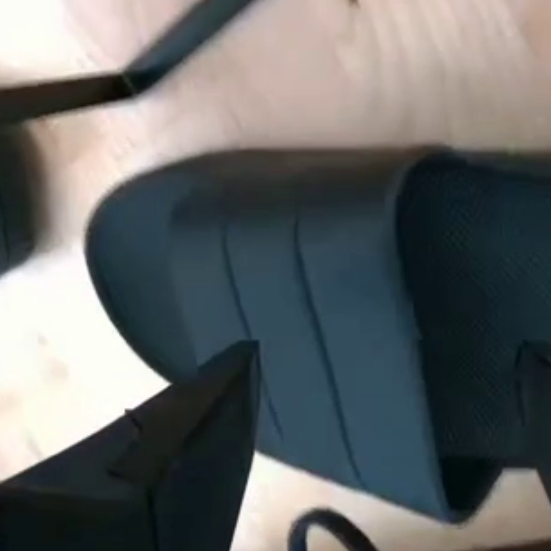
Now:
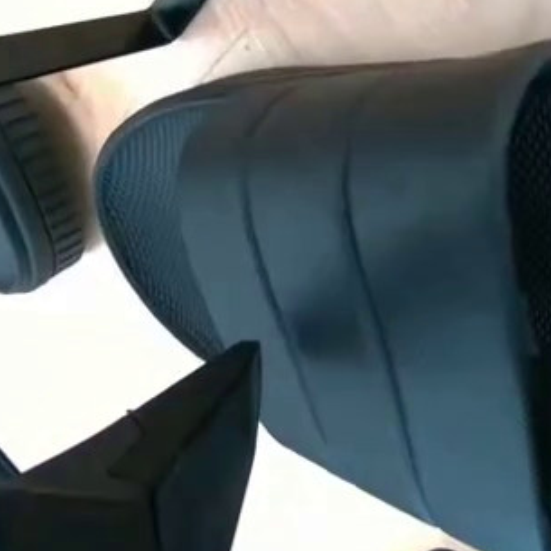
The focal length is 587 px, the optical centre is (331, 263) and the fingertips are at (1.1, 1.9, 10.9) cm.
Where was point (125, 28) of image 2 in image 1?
[102, 86]
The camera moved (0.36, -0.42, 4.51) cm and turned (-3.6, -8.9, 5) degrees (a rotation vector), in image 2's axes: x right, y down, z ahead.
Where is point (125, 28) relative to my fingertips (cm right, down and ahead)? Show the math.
In image 1: (102, 86)
Lens distortion: small
With the camera's turn undone = (102, 86) rotated by (3.6, 8.9, -5) degrees = (183, 71)
Disparity in x = 183 − 125 = 58 px
Pixels from centre = 183 − 331 = -148 px
Depth = (focal length × move right − pixels from centre × move ahead) ÷ disparity = (587 × 0.36 − (-148) × 4.51) ÷ 58 = (211.32 − (-667.48)) ÷ 58 = 878.8 ÷ 58 = 15.2 cm
Right of the camera = (x − centre x) × depth ÷ focal length = (125 − 331) × 15.2 ÷ 587 = -5.3 cm
Down from the camera = (y − centre y) × depth ÷ focal length = (28 − 263) × 15.2 ÷ 587 = -6.1 cm
From the fingertips = (right, down, depth) − fingertips = (-5.3, -6.1, 15.2) − (1.1, 1.9, 10.9) = (-6.4, -8.0, 4.3) cm
Between the fingers? no
